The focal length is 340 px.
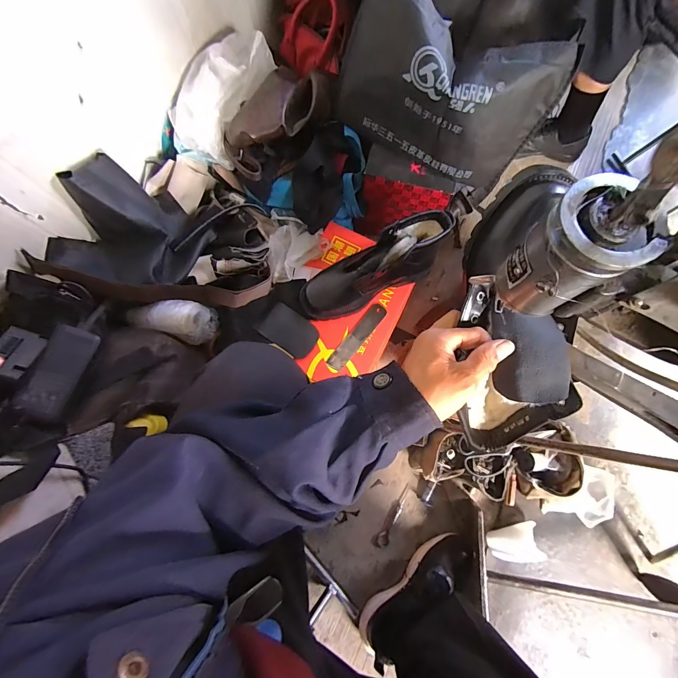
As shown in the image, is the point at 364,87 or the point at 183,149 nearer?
the point at 364,87

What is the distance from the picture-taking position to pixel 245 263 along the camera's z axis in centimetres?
69.6

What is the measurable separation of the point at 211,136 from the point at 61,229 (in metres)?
0.300

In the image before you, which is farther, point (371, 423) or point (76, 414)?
point (76, 414)

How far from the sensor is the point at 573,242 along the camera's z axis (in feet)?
0.599

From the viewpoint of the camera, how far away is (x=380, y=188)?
2.104 feet

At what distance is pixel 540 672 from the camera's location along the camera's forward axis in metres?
0.623

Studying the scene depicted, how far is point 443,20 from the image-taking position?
18.25 inches

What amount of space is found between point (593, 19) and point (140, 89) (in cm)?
78.6

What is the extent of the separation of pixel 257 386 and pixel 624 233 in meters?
0.336

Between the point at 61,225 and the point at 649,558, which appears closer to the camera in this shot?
the point at 61,225

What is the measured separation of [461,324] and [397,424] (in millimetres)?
130

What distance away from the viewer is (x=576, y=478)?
0.639 metres

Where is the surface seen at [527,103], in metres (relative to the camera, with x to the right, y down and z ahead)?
(0.283, -0.353, 0.487)

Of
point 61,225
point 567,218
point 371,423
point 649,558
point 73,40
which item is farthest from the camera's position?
point 649,558

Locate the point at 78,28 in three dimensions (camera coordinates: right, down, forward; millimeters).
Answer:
(-341, -409, 463)

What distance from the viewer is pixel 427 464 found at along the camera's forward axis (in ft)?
2.208

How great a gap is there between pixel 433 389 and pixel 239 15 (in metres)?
0.808

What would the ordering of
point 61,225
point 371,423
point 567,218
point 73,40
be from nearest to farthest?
point 567,218
point 371,423
point 73,40
point 61,225

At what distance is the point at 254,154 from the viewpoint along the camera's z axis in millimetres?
612

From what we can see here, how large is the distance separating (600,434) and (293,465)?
80.5cm

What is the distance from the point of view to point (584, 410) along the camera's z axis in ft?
2.455

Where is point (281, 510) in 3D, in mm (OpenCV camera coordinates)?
(-48, 148, 296)
